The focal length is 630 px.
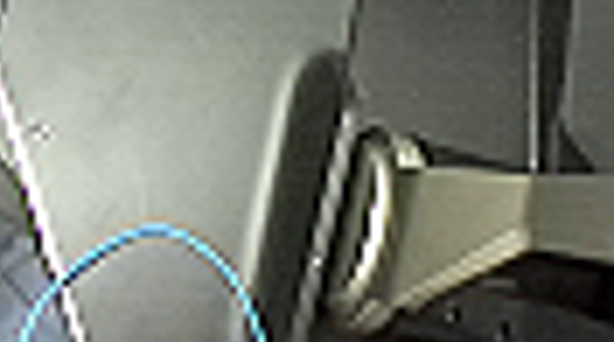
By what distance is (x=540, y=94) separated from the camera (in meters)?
0.53

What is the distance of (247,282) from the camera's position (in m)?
0.40

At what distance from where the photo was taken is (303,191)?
0.41 m

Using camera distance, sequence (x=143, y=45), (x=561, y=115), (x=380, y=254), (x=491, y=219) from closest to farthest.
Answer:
(x=491, y=219)
(x=380, y=254)
(x=143, y=45)
(x=561, y=115)

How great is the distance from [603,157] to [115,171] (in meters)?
0.38

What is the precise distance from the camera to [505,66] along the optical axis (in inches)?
21.34

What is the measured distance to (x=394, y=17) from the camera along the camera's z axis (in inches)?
20.40

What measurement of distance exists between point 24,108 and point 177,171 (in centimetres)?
10.2

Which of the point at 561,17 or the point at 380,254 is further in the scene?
the point at 561,17

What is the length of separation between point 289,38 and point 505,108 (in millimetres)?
207

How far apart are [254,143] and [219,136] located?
2.4 centimetres

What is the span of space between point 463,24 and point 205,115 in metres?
0.25

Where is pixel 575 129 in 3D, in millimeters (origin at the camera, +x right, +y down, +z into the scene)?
(217, -34, 499)

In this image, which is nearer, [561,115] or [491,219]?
[491,219]

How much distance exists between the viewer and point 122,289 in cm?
37.9

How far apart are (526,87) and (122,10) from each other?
0.34 meters

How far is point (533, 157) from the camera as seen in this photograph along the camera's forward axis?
532mm

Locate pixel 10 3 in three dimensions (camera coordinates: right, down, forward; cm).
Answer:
(-18.9, -10.7, 39.8)

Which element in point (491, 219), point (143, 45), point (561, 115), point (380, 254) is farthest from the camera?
point (561, 115)

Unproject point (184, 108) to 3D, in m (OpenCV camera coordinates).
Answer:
(-0.080, -0.042, 0.414)

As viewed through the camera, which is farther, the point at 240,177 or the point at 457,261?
the point at 240,177

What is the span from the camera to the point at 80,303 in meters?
0.37

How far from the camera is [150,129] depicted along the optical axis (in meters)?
0.40
